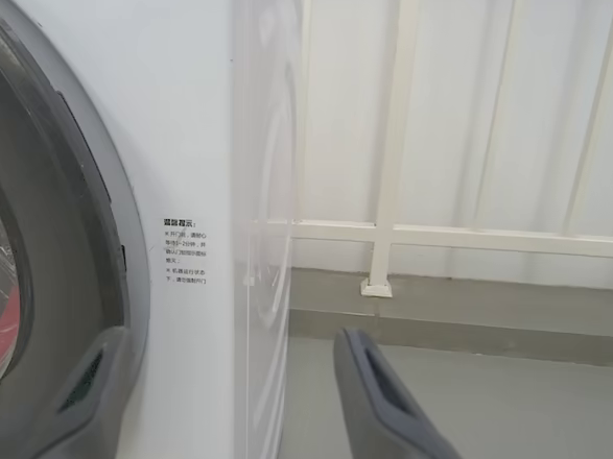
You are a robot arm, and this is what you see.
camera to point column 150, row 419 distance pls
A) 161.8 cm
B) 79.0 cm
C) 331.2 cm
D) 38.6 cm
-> D) 38.6 cm
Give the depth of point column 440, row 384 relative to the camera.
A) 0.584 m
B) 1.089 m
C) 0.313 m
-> B) 1.089 m
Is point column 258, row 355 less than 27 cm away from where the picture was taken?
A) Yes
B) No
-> B) No
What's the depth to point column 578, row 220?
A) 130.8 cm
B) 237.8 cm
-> A) 130.8 cm
